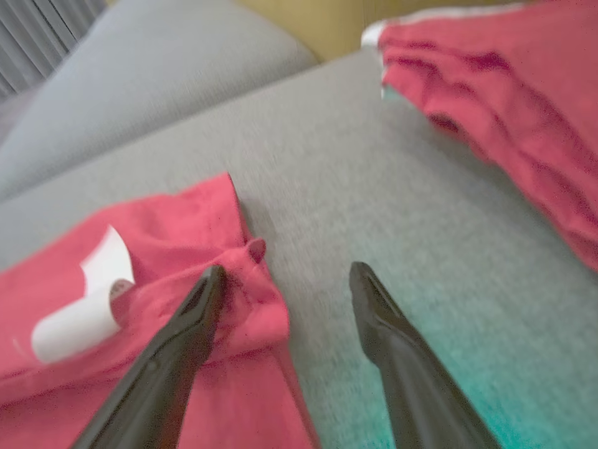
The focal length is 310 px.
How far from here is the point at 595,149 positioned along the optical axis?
3.54 inches

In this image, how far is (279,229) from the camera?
0.452 feet

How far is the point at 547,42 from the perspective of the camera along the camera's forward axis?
0.362ft

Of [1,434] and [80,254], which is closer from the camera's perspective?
[1,434]

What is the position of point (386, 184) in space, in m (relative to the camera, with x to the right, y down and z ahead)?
(0.039, -0.018, 0.144)

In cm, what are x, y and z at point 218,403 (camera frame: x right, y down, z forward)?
(-2.5, 5.5, 8.9)

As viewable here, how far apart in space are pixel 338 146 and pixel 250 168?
0.05 m

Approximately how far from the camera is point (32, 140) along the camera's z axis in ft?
1.41

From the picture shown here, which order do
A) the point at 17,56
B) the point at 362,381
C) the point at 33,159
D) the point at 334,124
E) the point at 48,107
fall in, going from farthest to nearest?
the point at 17,56 → the point at 48,107 → the point at 33,159 → the point at 334,124 → the point at 362,381

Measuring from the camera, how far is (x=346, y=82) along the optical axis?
0.24 meters

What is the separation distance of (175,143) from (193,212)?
118 millimetres

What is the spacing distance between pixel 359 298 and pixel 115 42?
32.85 inches

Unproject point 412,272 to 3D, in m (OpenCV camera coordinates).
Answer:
(0.040, 0.017, 0.111)

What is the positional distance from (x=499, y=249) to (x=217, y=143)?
6.83 inches

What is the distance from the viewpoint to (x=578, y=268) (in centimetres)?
10.0

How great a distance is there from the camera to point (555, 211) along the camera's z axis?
9.9cm

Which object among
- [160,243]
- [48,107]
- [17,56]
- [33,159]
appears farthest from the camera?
[17,56]

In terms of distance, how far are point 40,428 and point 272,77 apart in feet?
1.44

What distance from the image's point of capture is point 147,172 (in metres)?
0.21

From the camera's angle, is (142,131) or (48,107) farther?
(48,107)

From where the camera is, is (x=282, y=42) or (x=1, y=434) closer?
(x=1, y=434)

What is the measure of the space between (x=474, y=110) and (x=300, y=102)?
0.461 ft

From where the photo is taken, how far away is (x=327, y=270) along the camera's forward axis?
0.12m
